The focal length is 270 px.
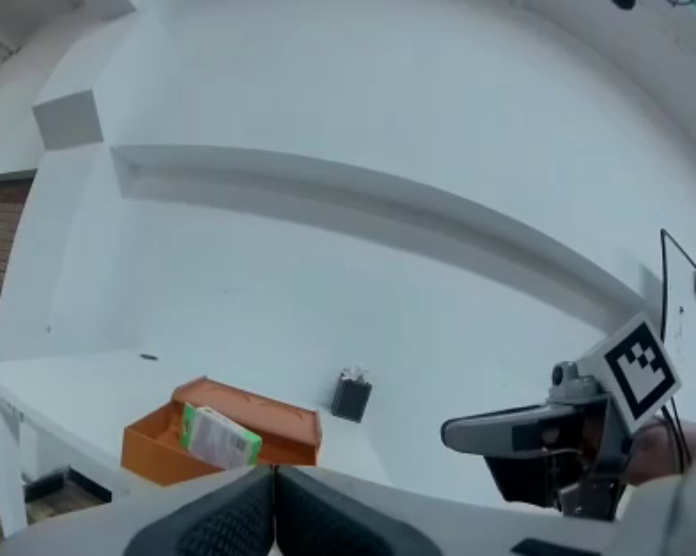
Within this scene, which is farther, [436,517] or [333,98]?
[333,98]

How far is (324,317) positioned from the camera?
0.751m

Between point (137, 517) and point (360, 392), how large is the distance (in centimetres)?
68.9

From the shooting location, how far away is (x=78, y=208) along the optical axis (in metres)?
0.577

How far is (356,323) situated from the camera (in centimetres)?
75.9

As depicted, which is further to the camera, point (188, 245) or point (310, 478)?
point (188, 245)

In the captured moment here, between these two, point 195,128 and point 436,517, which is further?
point 195,128

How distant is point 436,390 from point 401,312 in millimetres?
252

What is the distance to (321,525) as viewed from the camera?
63mm

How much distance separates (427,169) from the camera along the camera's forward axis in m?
0.774

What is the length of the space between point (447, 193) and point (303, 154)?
0.407m

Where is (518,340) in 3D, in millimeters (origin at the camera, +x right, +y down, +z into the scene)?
(552, 173, 824)

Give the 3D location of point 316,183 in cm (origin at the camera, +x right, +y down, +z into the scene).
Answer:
(-8.8, -29.3, 83.0)

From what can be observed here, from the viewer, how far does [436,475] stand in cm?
70.1

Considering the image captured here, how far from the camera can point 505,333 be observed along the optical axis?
0.820m

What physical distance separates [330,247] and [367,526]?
29.88 inches

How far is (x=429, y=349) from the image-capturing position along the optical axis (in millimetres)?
772

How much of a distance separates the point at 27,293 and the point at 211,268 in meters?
0.673

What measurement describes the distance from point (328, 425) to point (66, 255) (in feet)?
3.034

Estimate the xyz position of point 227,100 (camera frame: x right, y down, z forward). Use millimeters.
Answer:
(-339, -590, 755)

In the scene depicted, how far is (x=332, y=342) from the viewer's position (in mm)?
739
